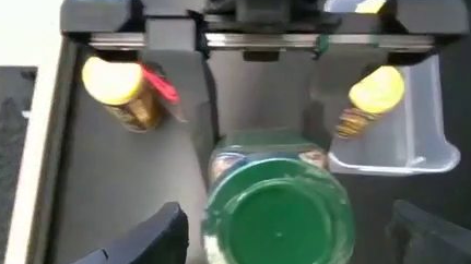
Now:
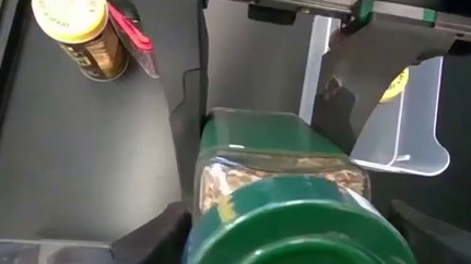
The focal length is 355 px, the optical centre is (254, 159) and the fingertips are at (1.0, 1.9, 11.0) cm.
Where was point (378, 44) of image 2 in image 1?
[334, 64]
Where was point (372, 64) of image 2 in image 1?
[333, 80]
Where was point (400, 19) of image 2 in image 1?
[351, 44]
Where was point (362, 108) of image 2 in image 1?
[331, 113]
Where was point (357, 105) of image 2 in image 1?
[327, 111]
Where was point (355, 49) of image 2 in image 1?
[319, 71]
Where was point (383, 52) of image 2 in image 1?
[339, 70]
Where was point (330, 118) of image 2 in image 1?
[310, 124]
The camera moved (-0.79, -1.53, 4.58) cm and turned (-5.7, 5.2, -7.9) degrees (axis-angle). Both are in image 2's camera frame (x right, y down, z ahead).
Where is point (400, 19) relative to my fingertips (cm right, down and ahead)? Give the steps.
Same point in image 1: (351, 44)
Lens distortion: small
With the camera's turn undone = (351, 44) rotated by (5.7, -5.2, 7.9) degrees = (337, 19)
Parallax in x = 337 − 400 = -63 px
Pixels from centre = 337 − 254 = 83 px
Depth = (focal length × move right − pixels from centre × move ahead) / parallax = (355 × (-0.79) − 83 × 4.58) / (-63) = (-280.45 − 380.14) / (-63) = -660.59 / (-63) = 10.5 cm
Right of the camera = (x − centre x) × depth / focal length = (400 − 254) × 10.5 / 355 = 4.3 cm
Down from the camera = (y − centre y) × depth / focal length = (19 − 159) × 10.5 / 355 = -4.1 cm
From the fingertips = (right, down, depth) − fingertips = (4.3, -4.1, 10.5) − (1.0, 1.9, 11.0) = (3.3, -6.0, -0.5) cm
If I closed now, would that point be between the fingertips? no
